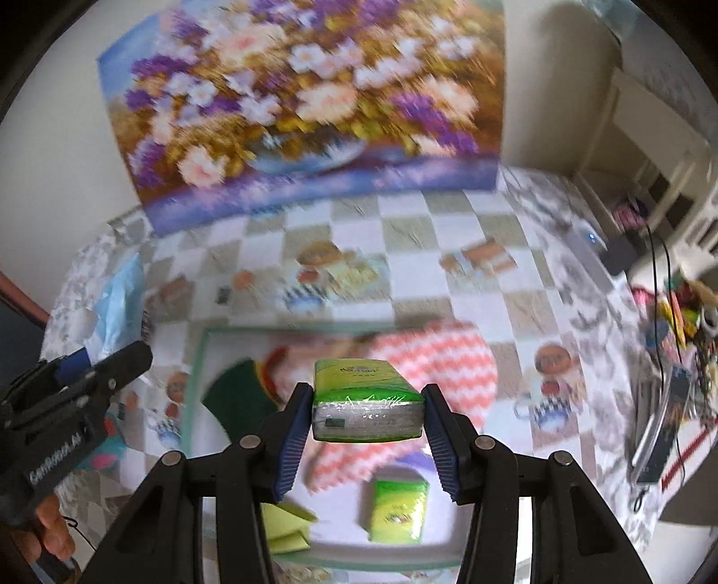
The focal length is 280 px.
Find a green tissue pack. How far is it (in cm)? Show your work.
Location: (365, 402)
Edge pixels: (313, 401), (423, 401)
Size in pixels = 423 − 313 = 110 px
Actual size ≈ 4.5 cm
Depth = focal length × actual size ÷ size in pixels = 280 × 4.5 ÷ 110 = 11.5 cm
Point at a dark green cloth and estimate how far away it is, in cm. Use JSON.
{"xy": [244, 395], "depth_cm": 23.8}
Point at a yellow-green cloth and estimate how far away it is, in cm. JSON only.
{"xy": [287, 523], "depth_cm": 18.8}
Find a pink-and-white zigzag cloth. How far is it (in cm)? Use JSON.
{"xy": [444, 359], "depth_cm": 22.3}
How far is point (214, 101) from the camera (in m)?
0.242
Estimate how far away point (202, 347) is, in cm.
29.6
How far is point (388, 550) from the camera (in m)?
0.193
